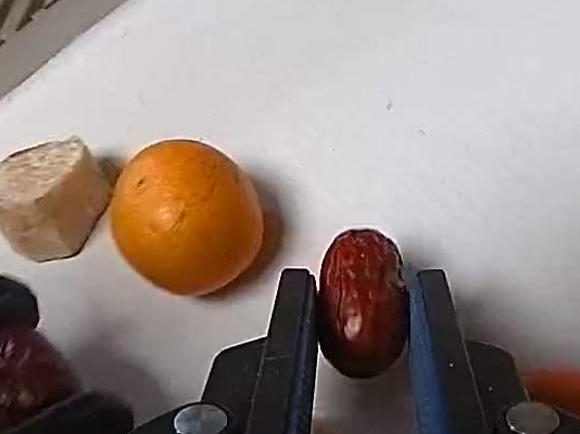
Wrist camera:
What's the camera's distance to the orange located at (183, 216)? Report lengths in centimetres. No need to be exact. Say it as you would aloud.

thirteen centimetres

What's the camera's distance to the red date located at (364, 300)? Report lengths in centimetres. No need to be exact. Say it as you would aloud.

eleven centimetres

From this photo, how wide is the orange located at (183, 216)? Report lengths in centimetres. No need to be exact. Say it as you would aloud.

three centimetres

